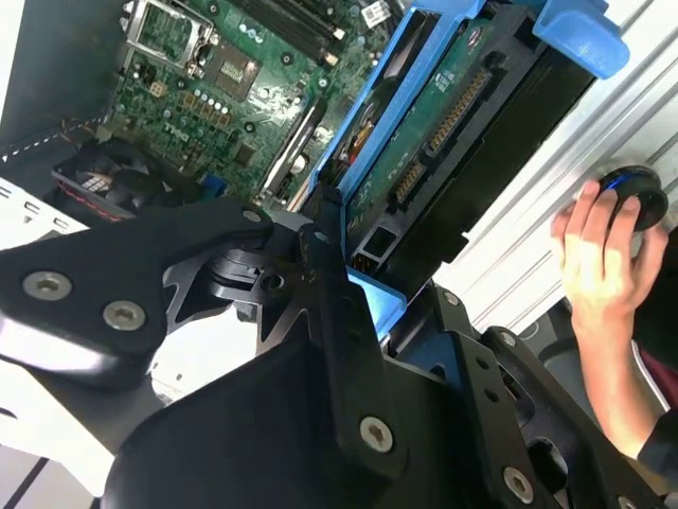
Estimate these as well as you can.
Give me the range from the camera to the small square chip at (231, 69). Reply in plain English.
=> 387mm.
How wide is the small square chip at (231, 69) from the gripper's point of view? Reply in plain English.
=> That'd be about 41mm.
